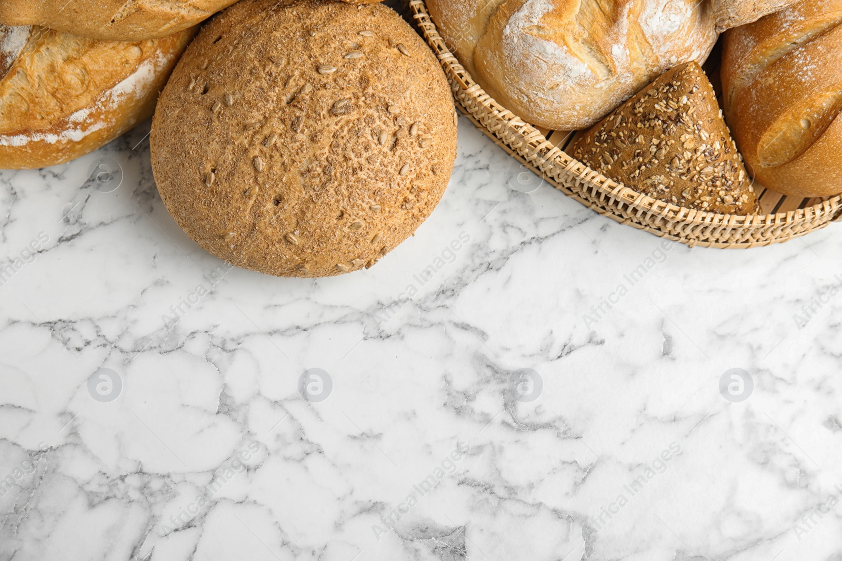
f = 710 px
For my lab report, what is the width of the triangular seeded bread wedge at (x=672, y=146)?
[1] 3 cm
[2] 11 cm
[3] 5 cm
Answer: [2]
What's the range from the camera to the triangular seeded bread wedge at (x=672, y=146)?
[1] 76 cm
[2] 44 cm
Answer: [2]
